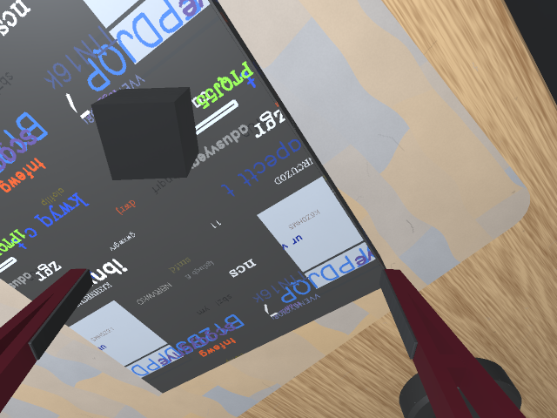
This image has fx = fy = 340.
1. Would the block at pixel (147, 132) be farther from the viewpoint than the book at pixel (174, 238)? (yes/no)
No
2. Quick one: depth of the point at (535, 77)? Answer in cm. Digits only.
16.6
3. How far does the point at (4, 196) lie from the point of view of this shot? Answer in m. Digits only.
0.158
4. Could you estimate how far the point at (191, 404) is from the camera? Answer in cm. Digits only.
28.2
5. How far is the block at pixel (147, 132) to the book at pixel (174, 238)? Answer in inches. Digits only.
2.7
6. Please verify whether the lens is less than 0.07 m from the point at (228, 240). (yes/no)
No
